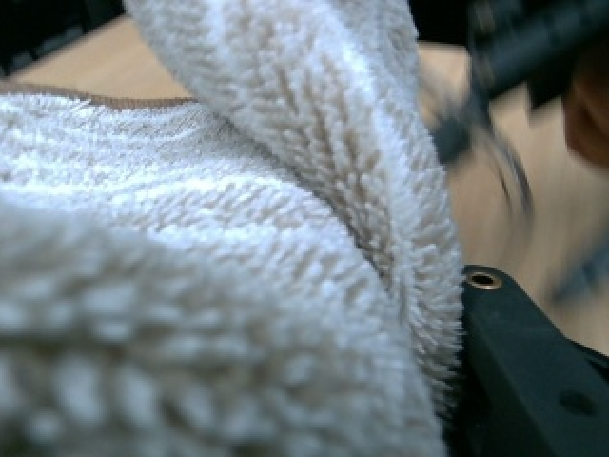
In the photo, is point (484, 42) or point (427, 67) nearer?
point (484, 42)

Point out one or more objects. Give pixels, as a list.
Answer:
- towel (196, 258)

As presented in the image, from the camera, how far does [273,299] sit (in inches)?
2.44

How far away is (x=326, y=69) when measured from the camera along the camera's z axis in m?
0.07

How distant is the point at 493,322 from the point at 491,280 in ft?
0.06

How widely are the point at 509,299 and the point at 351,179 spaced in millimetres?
40

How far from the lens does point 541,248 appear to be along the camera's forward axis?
24.8cm

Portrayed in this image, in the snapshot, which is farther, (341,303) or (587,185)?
(587,185)

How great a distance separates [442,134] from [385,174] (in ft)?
0.23

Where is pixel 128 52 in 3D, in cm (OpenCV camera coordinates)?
(-20.8, -20.9, 49.3)

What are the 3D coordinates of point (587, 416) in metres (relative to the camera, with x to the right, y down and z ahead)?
(0.036, 0.024, 0.051)

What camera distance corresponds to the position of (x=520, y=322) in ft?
0.24

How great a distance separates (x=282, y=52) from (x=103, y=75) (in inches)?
18.03

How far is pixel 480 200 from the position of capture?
0.28m

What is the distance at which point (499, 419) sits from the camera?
0.06m

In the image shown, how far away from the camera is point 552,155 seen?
1.004ft

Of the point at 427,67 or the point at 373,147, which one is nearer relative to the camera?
the point at 373,147

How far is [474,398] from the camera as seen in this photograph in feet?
0.23
